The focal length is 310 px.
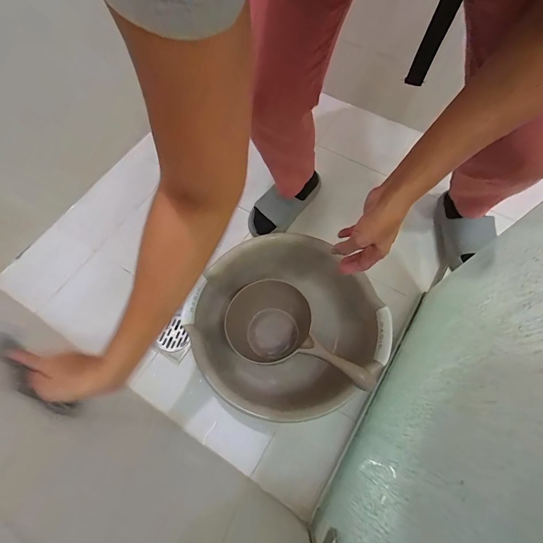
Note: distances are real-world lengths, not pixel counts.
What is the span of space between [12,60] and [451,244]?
3.264ft

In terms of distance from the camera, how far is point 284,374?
665mm

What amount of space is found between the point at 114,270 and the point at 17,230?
0.757 feet

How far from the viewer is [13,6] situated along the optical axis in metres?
0.547

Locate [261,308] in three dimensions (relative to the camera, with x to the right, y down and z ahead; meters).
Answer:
(-0.021, 0.082, 0.688)

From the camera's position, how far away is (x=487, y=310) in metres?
0.361

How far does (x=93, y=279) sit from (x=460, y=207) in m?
0.854

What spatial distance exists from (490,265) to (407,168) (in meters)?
0.204

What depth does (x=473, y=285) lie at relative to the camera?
1.495 ft

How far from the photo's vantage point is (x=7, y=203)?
0.694 metres

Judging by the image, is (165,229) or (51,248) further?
(51,248)

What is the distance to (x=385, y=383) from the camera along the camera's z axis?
1.931 ft

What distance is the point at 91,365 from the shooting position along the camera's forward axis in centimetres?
33.3

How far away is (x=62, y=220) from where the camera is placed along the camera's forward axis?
821 millimetres

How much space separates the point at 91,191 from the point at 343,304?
2.442 ft

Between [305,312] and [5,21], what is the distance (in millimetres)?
770

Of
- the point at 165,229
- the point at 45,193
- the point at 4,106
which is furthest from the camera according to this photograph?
the point at 45,193

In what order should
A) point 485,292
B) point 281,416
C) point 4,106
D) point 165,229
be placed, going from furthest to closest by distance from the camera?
point 4,106, point 281,416, point 485,292, point 165,229

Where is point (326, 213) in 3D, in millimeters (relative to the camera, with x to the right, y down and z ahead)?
(171, -181, 960)

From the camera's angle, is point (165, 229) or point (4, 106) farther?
point (4, 106)

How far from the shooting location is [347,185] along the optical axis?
947 mm

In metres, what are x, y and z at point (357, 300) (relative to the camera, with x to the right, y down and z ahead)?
(0.182, 0.062, 0.647)
